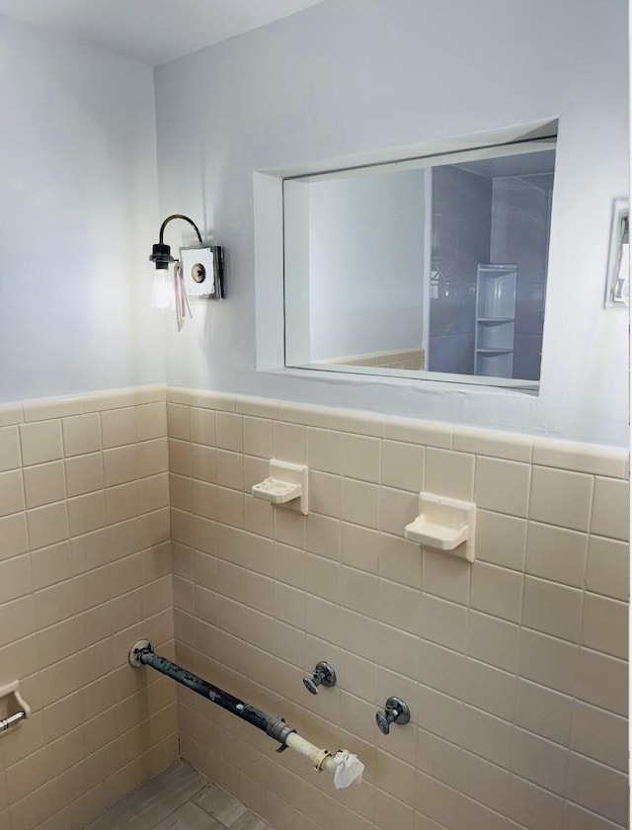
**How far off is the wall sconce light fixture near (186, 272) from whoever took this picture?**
211 centimeters

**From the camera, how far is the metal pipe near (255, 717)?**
198 centimeters

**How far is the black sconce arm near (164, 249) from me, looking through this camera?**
198 centimeters

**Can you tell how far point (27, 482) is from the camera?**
196 centimeters

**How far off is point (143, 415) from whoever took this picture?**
221 centimeters

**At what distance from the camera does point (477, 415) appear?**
169 centimeters

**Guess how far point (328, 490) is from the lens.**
193 centimeters

